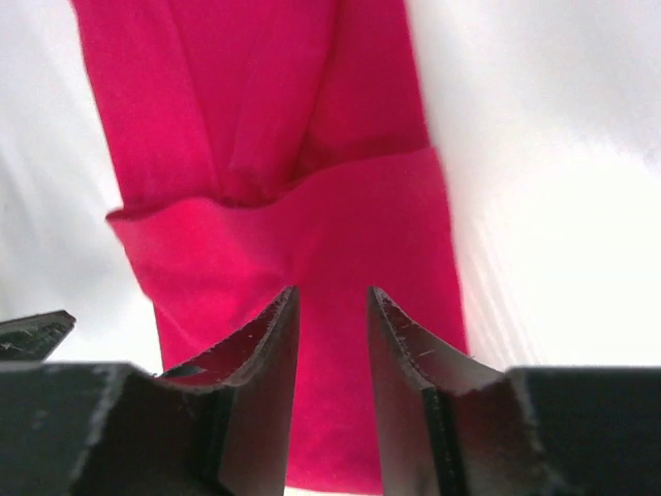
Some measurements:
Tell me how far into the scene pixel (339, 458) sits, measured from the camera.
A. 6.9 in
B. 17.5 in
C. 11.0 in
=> C
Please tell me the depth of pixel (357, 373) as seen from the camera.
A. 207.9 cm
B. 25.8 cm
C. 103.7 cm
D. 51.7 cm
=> B
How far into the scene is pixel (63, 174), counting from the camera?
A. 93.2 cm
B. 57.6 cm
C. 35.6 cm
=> C
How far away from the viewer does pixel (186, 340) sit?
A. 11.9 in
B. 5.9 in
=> A
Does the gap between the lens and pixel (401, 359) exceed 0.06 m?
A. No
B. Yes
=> B
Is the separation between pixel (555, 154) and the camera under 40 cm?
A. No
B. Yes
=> B
